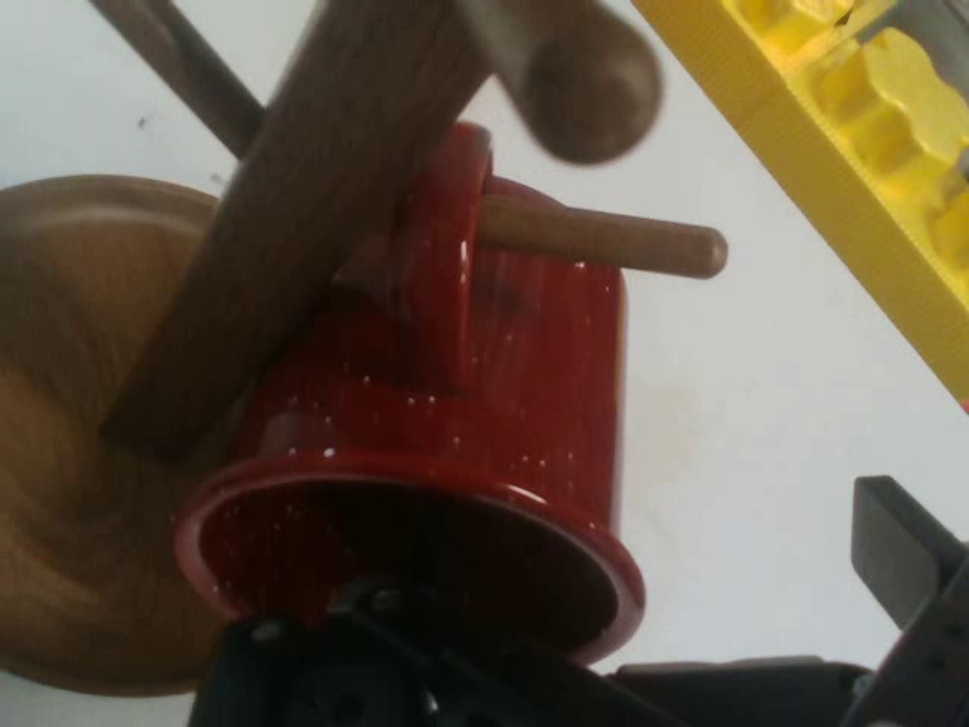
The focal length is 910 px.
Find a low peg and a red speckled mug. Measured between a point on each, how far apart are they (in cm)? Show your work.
Low peg: at (606, 244), depth ≈ 15.3 cm
Red speckled mug: at (500, 394), depth ≈ 17.3 cm
Difference in the image plane ≈ 3.1 cm
Depth difference = 17.3 - 15.3 = 2.0 cm
Distance = sqrt(difference in the image plane^2 + depth difference^2) = sqrt(3.1^2 + 2.0^2) = 3.7 cm
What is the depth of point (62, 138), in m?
0.282
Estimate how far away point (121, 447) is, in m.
0.245
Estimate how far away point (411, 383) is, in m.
0.168
